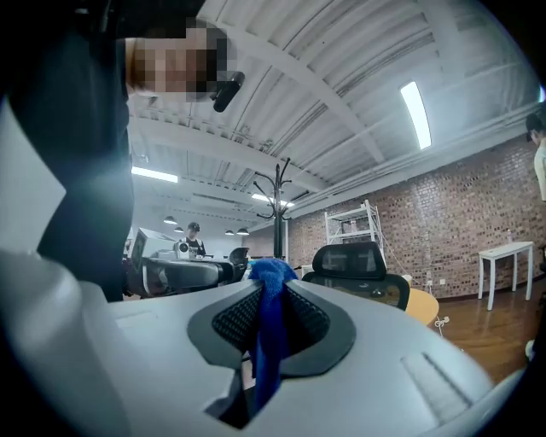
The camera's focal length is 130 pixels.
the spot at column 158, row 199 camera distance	3.1 m
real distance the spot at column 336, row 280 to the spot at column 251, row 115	2.0 m
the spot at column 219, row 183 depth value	3.0 m
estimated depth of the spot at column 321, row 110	1.3 m
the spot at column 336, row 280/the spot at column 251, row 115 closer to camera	The spot at column 336, row 280
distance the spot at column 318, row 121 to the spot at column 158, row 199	4.5 m
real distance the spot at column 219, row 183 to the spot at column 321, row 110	2.6 m
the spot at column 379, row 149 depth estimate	1.6 m
